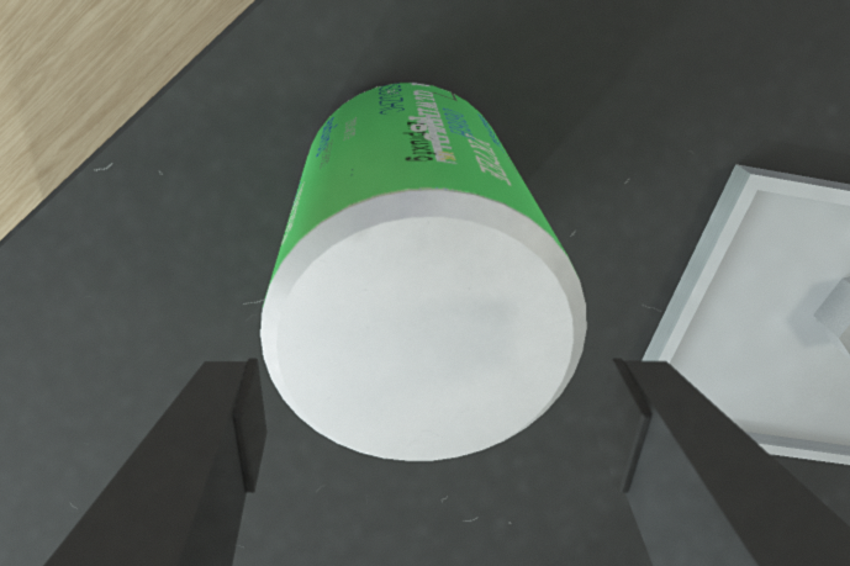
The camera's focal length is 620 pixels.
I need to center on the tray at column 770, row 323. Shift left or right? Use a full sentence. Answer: To line up with the tray at column 770, row 323, the gripper must shift right.
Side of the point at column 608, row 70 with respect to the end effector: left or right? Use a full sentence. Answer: To reach the point at column 608, row 70, the hand has to go right.
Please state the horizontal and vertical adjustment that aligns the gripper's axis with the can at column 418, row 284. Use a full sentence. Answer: The planar move that aligns the end effector with the can at column 418, row 284 is 0.0 in left and 0.3 in up.
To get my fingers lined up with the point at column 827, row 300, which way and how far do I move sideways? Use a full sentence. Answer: Measured sideways from the fingers, the position of the point at column 827, row 300 is 6.9 in right.
